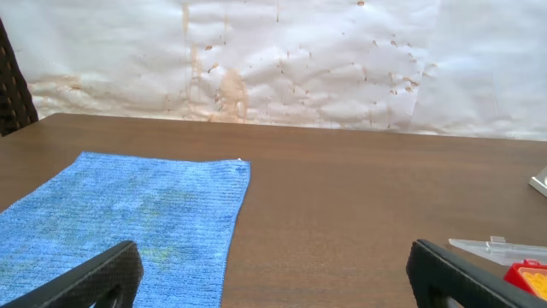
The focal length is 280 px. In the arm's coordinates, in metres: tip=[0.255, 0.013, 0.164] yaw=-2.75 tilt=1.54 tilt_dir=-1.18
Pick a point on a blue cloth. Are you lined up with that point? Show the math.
Blue cloth: at (162, 204)
Going straight down, the gripper lands: below the picture
Error right in the picture: about -0.151 m
Error up in the picture: about 0.221 m
Picture right, in the arm's axes = (cos(yaw), sin(yaw)) = (cos(-2.75), sin(-2.75)) = (-0.924, -0.382)
Picture up, in the arm's axes = (-sin(yaw), cos(yaw)) = (0.382, -0.924)
Move = error right * picture right + error up * picture up = -0.151 * (-0.924, -0.382) + 0.221 * (0.382, -0.924) = (0.224, -0.147) m
Goal = tip + move = (0.255, 0.013) + (0.224, -0.147) = (0.479, -0.134) m
Length of the move = sqrt(0.224^2 + (-0.147)^2) = 0.268 m
Lined up (within 0.02 m)? 0.268 >= 0.02, so no
